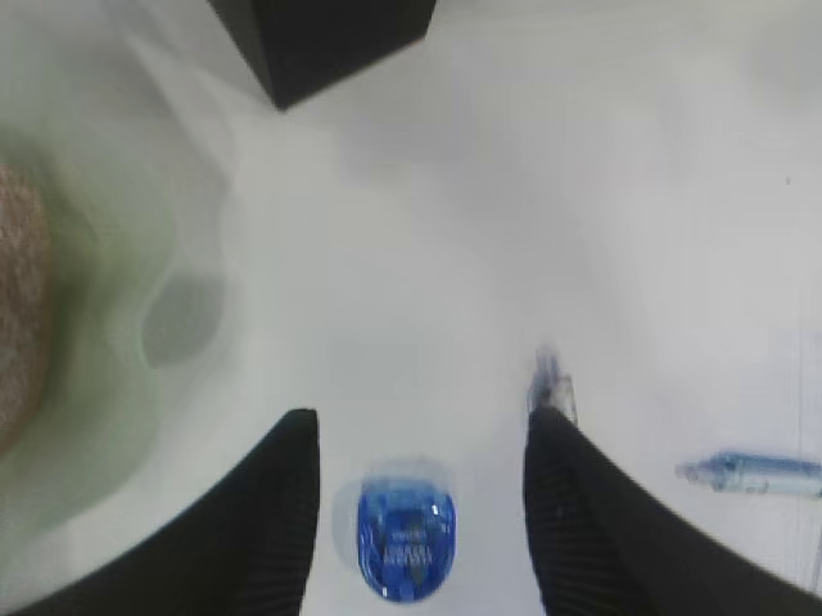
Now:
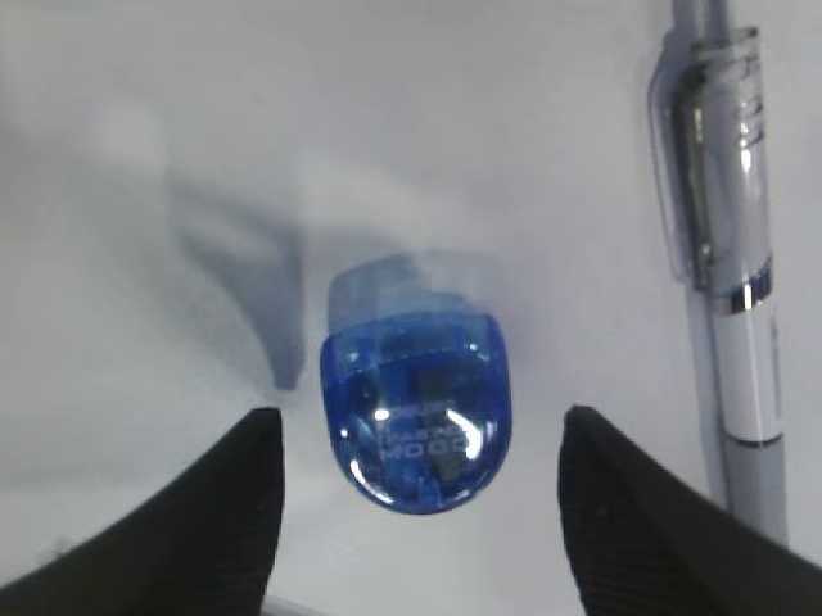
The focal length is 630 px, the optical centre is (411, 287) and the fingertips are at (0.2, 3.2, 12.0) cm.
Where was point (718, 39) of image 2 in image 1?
[555, 379]
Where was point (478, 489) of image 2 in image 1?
[433, 592]
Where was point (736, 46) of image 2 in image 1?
[562, 383]
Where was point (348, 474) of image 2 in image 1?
[364, 571]
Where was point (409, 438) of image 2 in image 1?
[400, 550]
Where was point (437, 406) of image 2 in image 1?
[416, 534]
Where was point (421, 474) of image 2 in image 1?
[404, 576]
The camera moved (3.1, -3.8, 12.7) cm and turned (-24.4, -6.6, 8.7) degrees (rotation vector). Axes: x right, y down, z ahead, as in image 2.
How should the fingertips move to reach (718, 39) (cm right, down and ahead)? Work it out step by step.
Same point in image 1: (555, 379)
Lens distortion: small
With the camera's turn undone = (555, 379) rotated by (24.4, 6.6, -8.7) degrees = (634, 73)
Parallax in x = 634 - 718 = -84 px
Pixels from centre = 634 - 411 = 223 px
Depth = (focal length * move right - pixels from centre * move ahead) / parallax = (630 * 3.1 - 223 * 12.7) / (-84) = (1953 - 2832.1) / (-84) = -879.1 / (-84) = 10.5 cm
Right of the camera = (x - centre x) * depth / focal length = (718 - 411) * 10.5 / 630 = 5.1 cm
Down from the camera = (y - centre y) * depth / focal length = (39 - 287) * 10.5 / 630 = -4.1 cm
From the fingertips = (right, down, depth) - fingertips = (5.1, -4.1, 10.5) - (0.2, 3.2, 12.0) = (4.9, -7.3, -1.5) cm
Is that point where the fingertips would close? no
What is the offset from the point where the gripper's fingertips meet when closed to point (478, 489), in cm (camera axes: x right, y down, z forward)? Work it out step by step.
Same point in image 1: (433, 592)
Lens distortion: small
With the camera's turn undone = (433, 592) rotated by (24.4, 6.6, -8.7) degrees = (524, 294)
Parallax in y = 294 - 489 = -195 px
Pixels from centre = 294 - 287 = 7 px
Depth = (focal length * move down - pixels from centre * move ahead) / parallax = (630 * (-3.8) - 7 * 12.7) / (-195) = (-2394 - 88.9) / (-195) = -2482.9 / (-195) = 12.7 cm
Right of the camera = (x - centre x) * depth / focal length = (478 - 411) * 12.7 / 630 = 1.4 cm
Down from the camera = (y - centre y) * depth / focal length = (489 - 287) * 12.7 / 630 = 4.1 cm
From the fingertips = (right, down, depth) - fingertips = (1.4, 4.1, 12.7) - (0.2, 3.2, 12.0) = (1.2, 0.9, 0.7) cm
Is that point where the fingertips would close? maybe
